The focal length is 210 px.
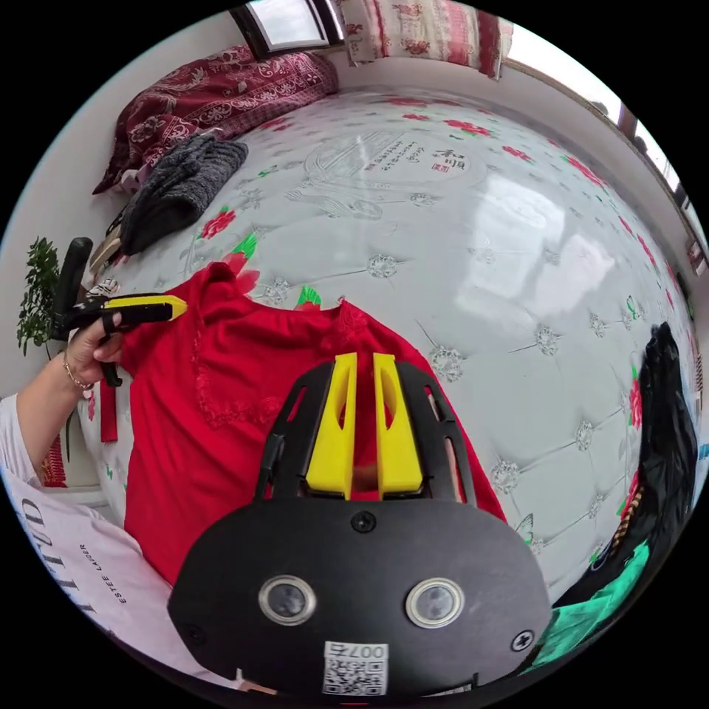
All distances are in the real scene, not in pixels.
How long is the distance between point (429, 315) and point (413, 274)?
46 millimetres

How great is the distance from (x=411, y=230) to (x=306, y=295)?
5.46 inches

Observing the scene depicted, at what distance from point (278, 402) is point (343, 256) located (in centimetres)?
15.7

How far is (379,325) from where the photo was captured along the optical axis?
16.6 cm

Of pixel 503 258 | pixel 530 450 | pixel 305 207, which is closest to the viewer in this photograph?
pixel 530 450

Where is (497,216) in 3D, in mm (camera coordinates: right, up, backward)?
(187, 195, -195)

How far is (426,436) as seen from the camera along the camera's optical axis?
0.07m

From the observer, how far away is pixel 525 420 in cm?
14.2

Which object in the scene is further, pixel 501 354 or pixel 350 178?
pixel 350 178

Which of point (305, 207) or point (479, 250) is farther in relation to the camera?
point (305, 207)

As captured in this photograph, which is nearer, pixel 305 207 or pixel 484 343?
pixel 484 343

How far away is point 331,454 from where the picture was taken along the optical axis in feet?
0.22

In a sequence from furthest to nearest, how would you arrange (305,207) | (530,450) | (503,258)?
(305,207), (503,258), (530,450)

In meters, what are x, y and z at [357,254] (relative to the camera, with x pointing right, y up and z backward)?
(0.001, 0.113, -0.199)

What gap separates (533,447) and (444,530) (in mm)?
167

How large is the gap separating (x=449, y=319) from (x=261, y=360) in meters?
0.17

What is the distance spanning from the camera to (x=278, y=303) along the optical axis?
0.20m

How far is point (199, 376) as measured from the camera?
0.579ft

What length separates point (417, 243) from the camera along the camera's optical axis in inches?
7.65

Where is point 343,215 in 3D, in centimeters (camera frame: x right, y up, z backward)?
(-1.6, 18.2, -21.7)

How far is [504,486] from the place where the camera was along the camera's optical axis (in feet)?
0.43

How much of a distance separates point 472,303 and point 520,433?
12.5 centimetres

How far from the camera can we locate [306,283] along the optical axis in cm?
19.7
